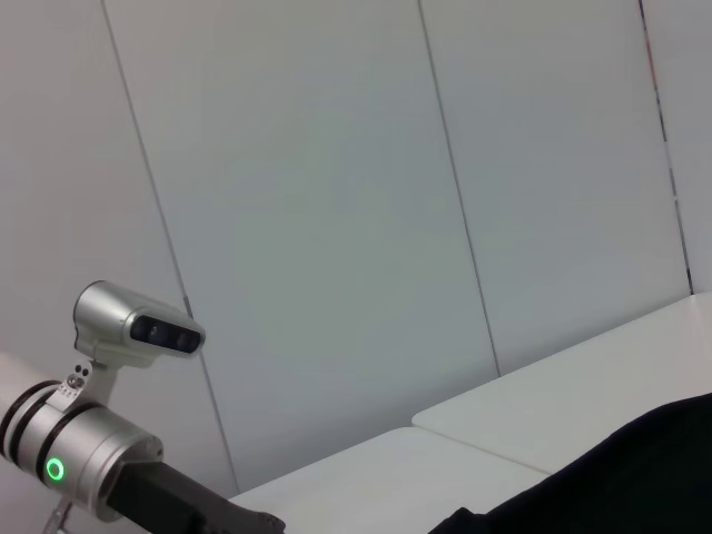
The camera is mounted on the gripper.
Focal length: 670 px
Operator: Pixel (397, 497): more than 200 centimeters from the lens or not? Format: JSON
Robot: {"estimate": false}
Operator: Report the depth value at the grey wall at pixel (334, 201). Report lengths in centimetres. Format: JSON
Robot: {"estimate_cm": 85.5}
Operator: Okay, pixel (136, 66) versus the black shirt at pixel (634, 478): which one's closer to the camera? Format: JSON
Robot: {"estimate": "black shirt at pixel (634, 478)"}
